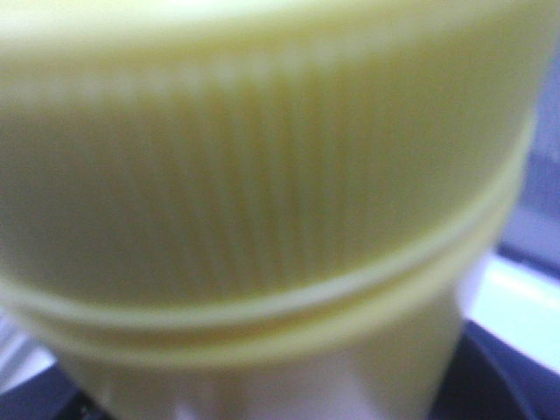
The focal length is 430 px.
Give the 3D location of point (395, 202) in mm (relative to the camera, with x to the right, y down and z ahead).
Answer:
(21, 0, 78)

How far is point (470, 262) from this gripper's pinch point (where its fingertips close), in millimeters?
102

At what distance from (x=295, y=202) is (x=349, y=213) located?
1.1cm

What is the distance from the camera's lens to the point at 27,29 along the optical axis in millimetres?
71

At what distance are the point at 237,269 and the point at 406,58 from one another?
45mm

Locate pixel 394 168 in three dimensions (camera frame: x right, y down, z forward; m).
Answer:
(0.020, -0.005, 0.074)

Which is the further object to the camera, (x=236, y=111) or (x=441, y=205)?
(x=441, y=205)

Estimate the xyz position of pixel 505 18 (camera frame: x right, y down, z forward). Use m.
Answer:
(0.041, -0.033, 0.079)

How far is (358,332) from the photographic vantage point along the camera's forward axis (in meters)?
0.09

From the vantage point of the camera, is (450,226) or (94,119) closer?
(94,119)

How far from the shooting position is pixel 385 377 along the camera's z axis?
2.87 inches

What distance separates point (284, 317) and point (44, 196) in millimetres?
43

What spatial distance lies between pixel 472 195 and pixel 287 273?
4.7 centimetres

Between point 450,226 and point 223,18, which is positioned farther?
point 450,226

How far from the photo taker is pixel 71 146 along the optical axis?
6.6 centimetres

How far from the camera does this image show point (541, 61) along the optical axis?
7.53 inches

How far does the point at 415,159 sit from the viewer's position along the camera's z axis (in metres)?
0.08

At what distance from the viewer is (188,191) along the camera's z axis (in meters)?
0.07

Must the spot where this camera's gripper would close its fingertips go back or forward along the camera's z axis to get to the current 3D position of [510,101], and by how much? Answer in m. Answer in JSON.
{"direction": "forward", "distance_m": 0.064}

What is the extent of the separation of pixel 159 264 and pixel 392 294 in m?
0.04

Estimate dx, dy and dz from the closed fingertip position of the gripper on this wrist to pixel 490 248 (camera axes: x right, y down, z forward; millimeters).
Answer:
(163, 6, 223)

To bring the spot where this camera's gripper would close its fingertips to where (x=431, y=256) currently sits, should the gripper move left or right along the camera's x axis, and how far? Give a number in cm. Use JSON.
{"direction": "right", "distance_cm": 2.9}

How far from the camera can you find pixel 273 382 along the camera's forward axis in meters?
0.06

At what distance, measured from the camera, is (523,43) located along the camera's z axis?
0.09 m

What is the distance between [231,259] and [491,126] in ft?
0.19
